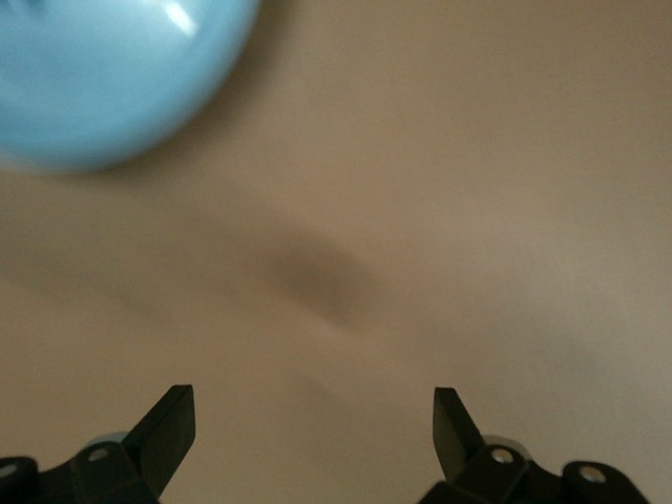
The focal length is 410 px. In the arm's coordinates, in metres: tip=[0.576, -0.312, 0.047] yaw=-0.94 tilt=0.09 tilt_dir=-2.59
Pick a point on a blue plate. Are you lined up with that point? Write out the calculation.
Blue plate: pixel (95, 74)
Going straight down, the gripper lands at: (320, 355)
Gap right in the image ≈ -0.098 m
Gap up in the image ≈ 0.142 m
Image right, in the arm's axes = (cos(yaw), sin(yaw)) = (cos(-0.94), sin(-0.94)) = (0.590, -0.808)
Image up, in the arm's axes = (-sin(yaw), cos(yaw)) = (0.808, 0.590)
Move = gap right * image right + gap up * image up = -0.098 * (0.590, -0.808) + 0.142 * (0.808, 0.590) = (0.057, 0.163) m
Goal = tip + move = (0.576, -0.312) + (0.057, 0.163) = (0.633, -0.149) m
Distance to move = sqrt(0.057^2 + 0.163^2) = 0.173 m
Lined up (within 0.02 m)? 0.173 >= 0.02, so no
